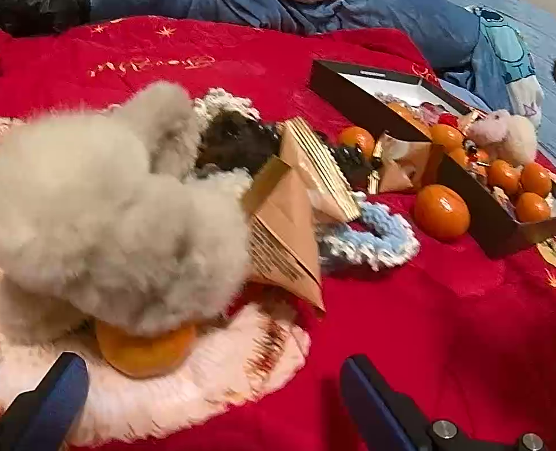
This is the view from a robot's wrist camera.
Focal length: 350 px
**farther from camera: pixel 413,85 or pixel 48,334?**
pixel 413,85

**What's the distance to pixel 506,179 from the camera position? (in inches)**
12.1 in

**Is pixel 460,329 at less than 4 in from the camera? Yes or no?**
no

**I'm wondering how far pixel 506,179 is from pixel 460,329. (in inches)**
8.8 in

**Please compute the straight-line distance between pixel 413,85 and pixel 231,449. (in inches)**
21.6 in

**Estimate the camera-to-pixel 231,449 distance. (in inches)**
4.0 in

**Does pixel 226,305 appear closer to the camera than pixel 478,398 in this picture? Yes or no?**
yes

